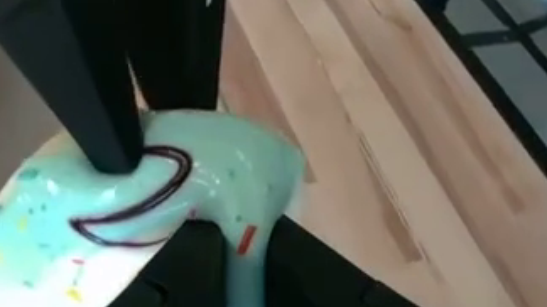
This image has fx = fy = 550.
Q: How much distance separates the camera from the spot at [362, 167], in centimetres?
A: ~39.0 cm
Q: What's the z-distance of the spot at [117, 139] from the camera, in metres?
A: ~0.108 m
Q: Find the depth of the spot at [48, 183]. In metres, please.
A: ~0.112 m
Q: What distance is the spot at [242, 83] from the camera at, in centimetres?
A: ~39.8 cm
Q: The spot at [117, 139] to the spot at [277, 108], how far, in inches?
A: ~11.5 in
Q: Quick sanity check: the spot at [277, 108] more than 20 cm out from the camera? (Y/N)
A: Y
